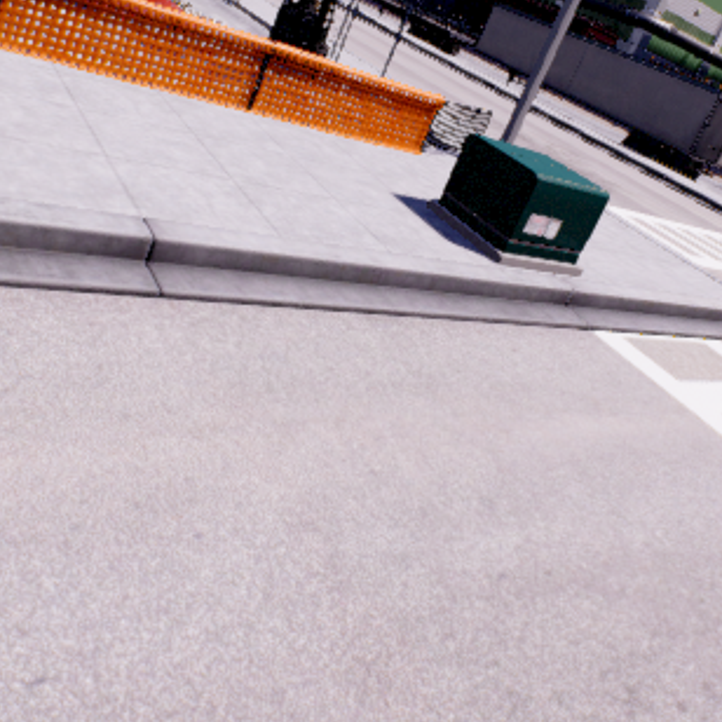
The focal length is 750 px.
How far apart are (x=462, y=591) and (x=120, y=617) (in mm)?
1721

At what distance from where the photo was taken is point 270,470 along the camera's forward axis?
14.3ft

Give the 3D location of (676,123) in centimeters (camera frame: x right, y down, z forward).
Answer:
(1297, -978, 2886)

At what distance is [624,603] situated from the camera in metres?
4.58

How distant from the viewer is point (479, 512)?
15.7 feet

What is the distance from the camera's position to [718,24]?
50.1 m

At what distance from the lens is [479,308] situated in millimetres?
7512

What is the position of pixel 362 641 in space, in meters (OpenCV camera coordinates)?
(0.02, 1.19, 3.64)

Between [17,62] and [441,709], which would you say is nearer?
[441,709]

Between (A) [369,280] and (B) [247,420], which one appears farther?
(A) [369,280]

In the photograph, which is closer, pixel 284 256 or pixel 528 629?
pixel 528 629

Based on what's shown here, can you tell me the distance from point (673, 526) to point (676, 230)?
44.0 ft

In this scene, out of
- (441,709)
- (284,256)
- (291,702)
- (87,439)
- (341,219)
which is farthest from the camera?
(341,219)

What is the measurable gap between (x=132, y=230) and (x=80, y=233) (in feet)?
1.20

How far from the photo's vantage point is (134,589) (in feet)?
11.2

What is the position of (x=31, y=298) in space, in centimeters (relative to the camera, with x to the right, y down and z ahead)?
(-206, -43, 483)

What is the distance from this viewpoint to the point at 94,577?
3.37 metres

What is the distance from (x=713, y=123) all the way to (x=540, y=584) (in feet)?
94.7

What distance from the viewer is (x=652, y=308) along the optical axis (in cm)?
967

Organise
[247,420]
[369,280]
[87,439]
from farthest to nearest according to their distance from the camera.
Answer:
[369,280]
[247,420]
[87,439]

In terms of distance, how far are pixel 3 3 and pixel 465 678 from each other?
8.11 m

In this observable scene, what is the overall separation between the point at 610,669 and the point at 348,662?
57.3 inches

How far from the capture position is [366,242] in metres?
7.30
